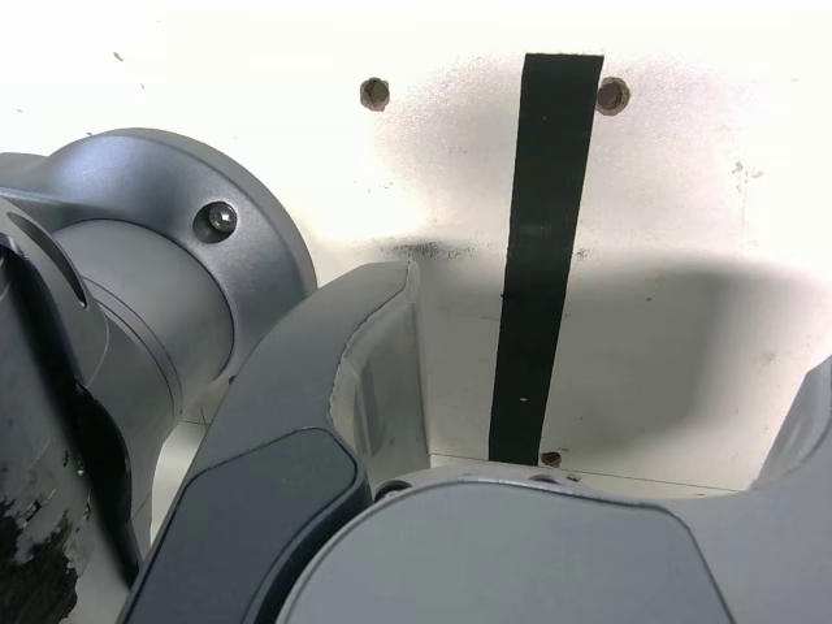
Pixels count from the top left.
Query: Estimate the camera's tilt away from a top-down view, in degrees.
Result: approx. 32 degrees
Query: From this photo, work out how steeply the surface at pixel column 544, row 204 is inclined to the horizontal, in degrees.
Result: approx. 1 degree
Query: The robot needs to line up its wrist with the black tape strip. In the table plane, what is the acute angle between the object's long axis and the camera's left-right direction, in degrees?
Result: approx. 90 degrees
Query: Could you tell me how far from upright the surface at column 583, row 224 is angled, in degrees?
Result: approx. 90 degrees
